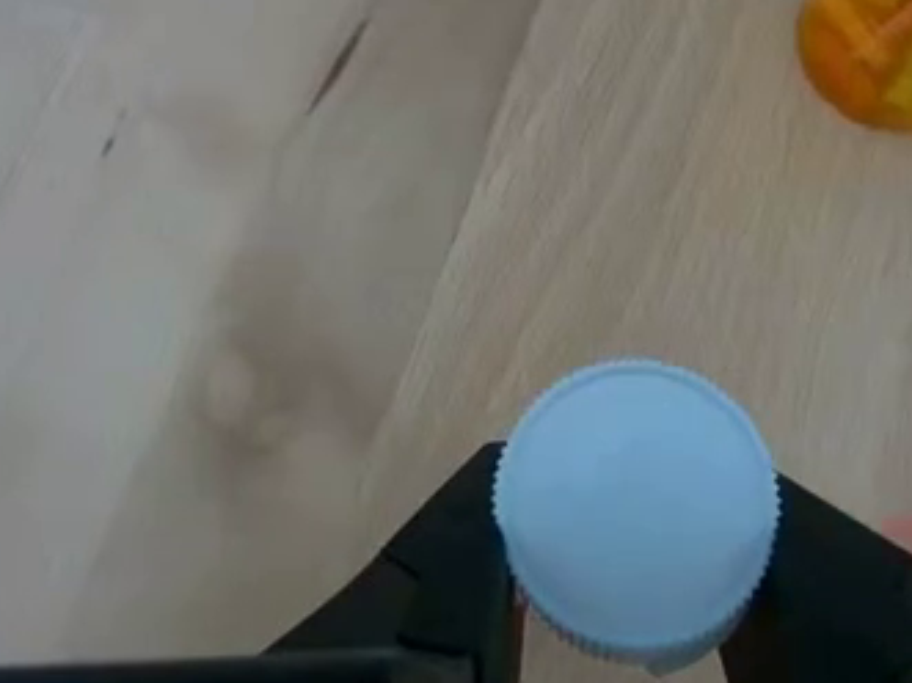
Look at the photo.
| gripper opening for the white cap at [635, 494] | 0.026 metres |
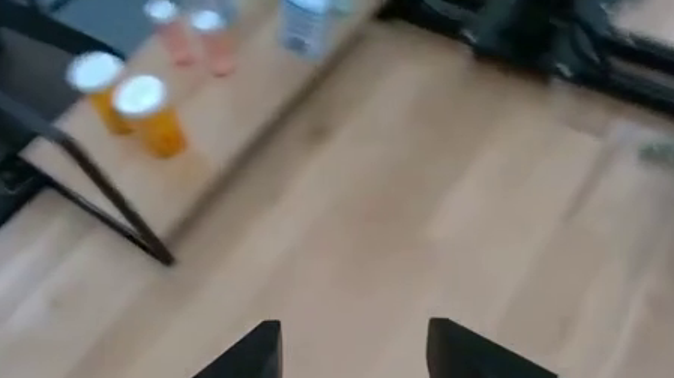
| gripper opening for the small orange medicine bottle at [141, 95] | 0.040 metres |
